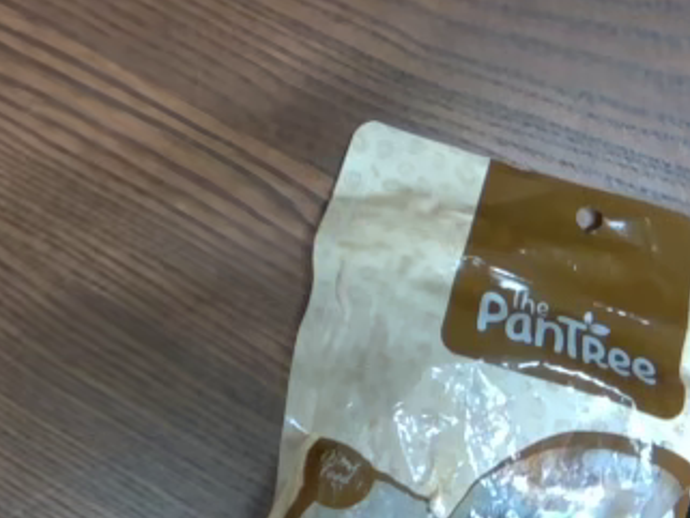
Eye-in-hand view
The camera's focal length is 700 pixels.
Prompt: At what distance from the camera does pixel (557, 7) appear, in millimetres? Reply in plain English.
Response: That's 224 mm.

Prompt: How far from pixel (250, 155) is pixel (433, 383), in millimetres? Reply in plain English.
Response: They're about 93 mm apart.

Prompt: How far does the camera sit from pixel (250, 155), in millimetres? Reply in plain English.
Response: I'd estimate 228 mm.

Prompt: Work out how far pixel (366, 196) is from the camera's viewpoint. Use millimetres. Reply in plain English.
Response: I'd estimate 221 mm.

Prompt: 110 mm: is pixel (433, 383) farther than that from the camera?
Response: yes

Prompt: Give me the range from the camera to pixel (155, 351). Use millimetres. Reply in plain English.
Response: I'd estimate 231 mm.

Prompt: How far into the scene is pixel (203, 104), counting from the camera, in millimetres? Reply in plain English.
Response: Looks like 229 mm.

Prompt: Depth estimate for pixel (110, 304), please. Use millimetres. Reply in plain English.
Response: Its depth is about 231 mm.

